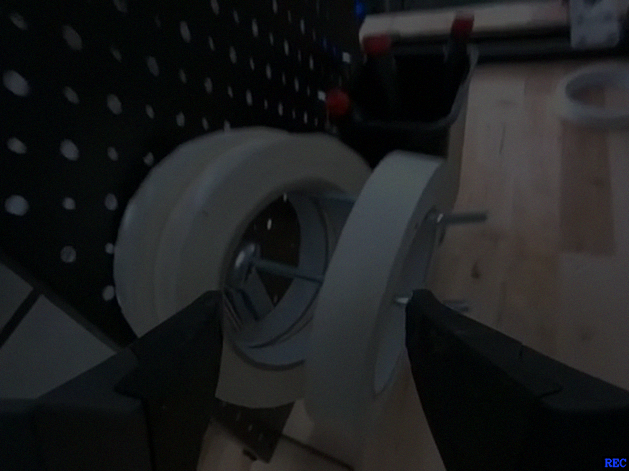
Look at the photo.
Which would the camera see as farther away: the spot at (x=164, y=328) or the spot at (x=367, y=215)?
spot at (x=367, y=215)
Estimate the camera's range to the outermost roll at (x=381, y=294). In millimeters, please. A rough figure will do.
135
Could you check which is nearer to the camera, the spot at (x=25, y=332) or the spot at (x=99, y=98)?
spot at (x=99, y=98)
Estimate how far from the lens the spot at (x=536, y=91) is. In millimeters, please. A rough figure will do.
595
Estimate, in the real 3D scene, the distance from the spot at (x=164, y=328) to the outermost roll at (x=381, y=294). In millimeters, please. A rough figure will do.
75
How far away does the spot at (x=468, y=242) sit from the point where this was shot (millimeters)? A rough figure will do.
463
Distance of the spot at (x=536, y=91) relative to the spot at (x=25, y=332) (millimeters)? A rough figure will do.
1954
